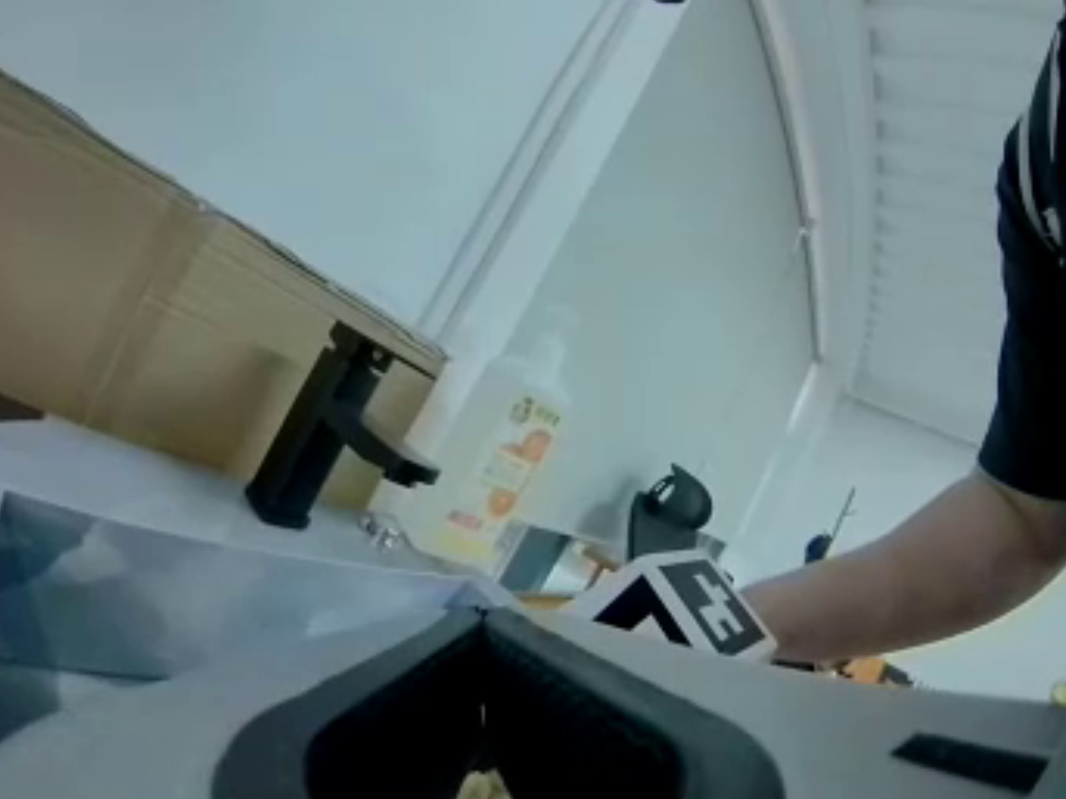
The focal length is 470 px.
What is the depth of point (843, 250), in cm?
234.1
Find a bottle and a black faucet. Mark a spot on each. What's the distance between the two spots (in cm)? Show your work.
Bottle: at (498, 443), depth ≈ 47.0 cm
Black faucet: at (327, 421), depth ≈ 33.5 cm
Offset in the image plane ≈ 13.7 cm
Depth offset = 47.0 − 33.5 = 13.5 cm
Distance = √(offset in the image plane² + depth offset²) = √(13.7² + 13.5²) = 19.2 cm
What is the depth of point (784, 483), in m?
3.244
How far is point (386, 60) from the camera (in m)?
0.418
